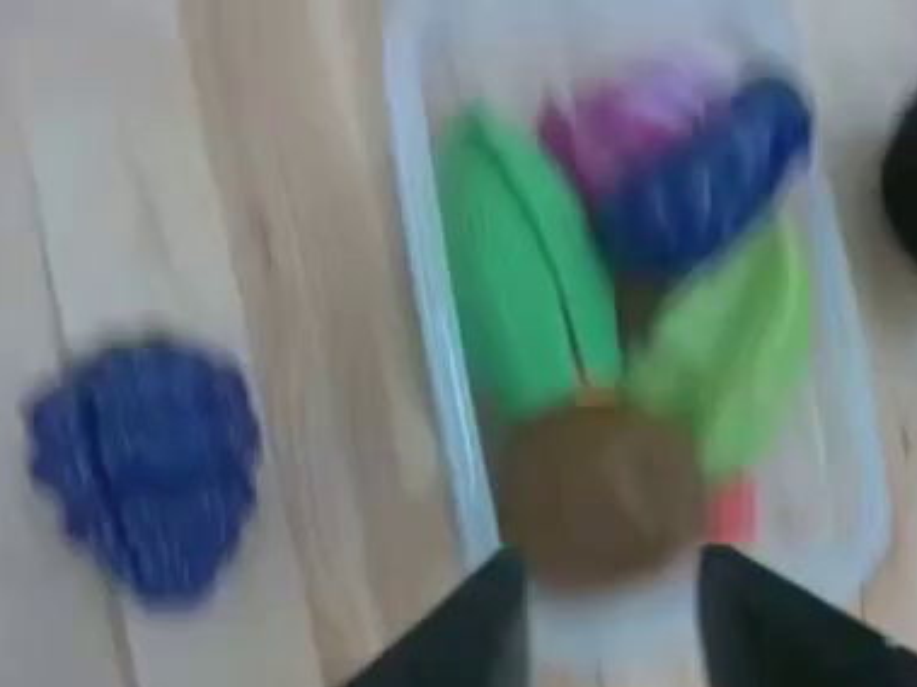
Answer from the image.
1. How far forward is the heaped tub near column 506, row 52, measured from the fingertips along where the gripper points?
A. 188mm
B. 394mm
A
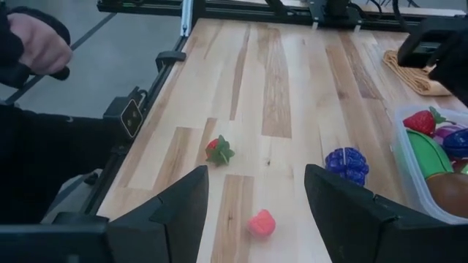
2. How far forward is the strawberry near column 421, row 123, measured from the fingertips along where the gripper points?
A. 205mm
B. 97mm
A
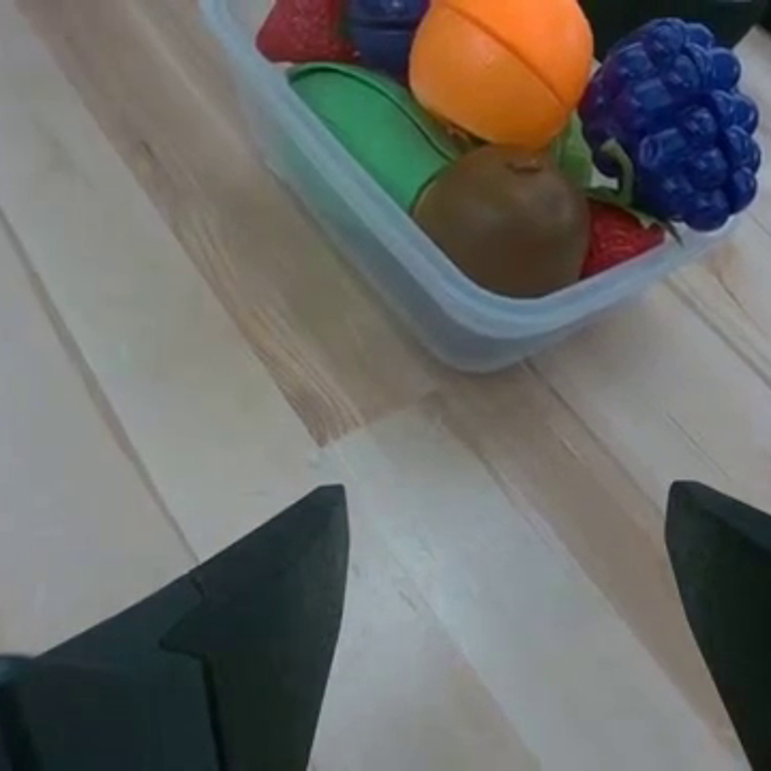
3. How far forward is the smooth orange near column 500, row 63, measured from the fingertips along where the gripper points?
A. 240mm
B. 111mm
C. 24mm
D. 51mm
B
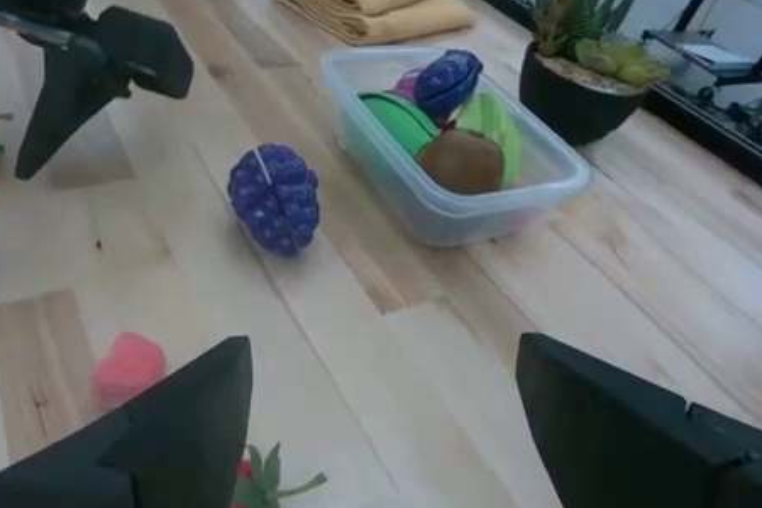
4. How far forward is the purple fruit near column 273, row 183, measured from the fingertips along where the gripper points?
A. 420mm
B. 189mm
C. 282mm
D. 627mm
B
